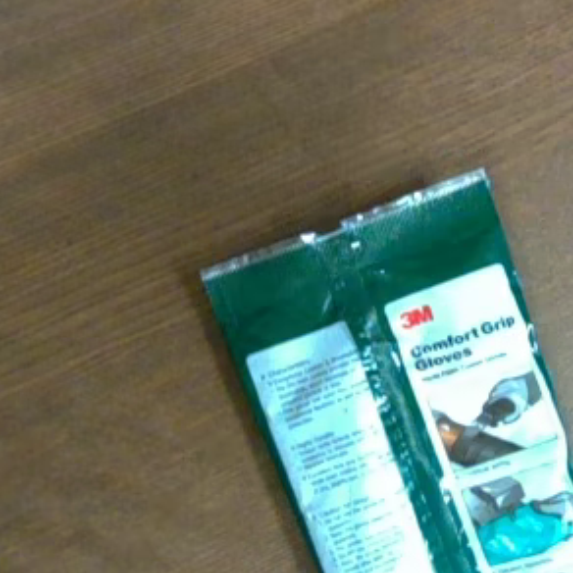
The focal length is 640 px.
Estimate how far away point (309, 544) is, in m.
0.309
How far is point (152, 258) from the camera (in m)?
0.312
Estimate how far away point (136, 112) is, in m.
0.314
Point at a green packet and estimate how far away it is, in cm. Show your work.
Location: (373, 312)
Edges: (294, 505), (559, 417)
Size in pixels = √((559 − 294)² + (505 − 417)²) = 279 px
Actual size ≈ 13.2 cm
Distance = focal length × actual size ÷ size in pixels = 640 × 13.2 ÷ 279 = 30.3 cm
